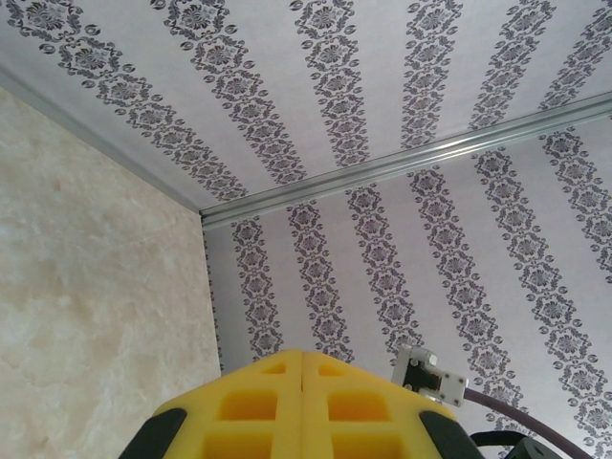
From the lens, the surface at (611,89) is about 72.6 cm away.
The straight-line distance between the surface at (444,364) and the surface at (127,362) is 53.5 cm.
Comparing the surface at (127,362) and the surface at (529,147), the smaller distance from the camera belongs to the surface at (127,362).
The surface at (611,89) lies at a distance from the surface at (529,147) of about 18.0 cm.
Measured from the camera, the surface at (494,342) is 67.8 cm away.
